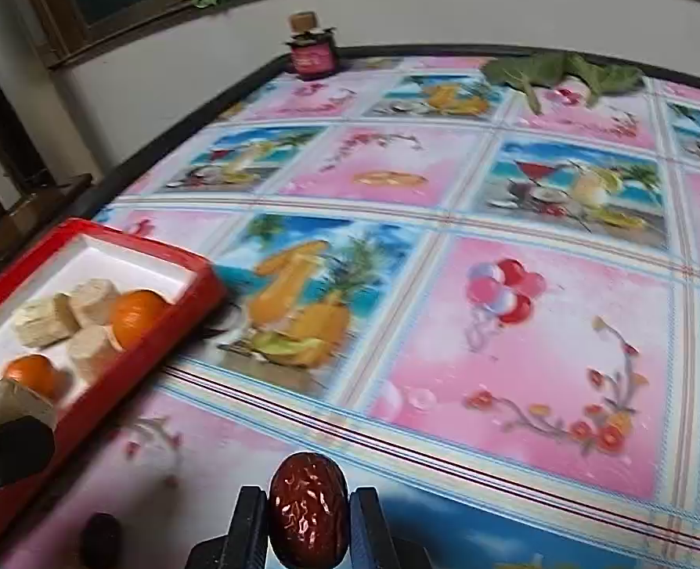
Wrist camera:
Given the red date at <307, 511> and the spot at <469, 262>, return the one closer to the camera.
Answer:
The red date at <307, 511>
what's the gap in depth from the spot at <427, 246> to the spot at <499, 12>
(in cm)
Answer:
79.2 cm
I want to know how far the spot at <320, 192> is from the camera. (in cm)
Answer:
34.4 cm
Along the viewing direction, how far away is the spot at <117, 426> (cm)?
Answer:
21.7 cm
depth from camera for the spot at <352, 352>
(in cm)
Answer:
22.4 cm
How far does the camera sit from the spot at <466, 437> (cm)?
Answer:
17.9 cm
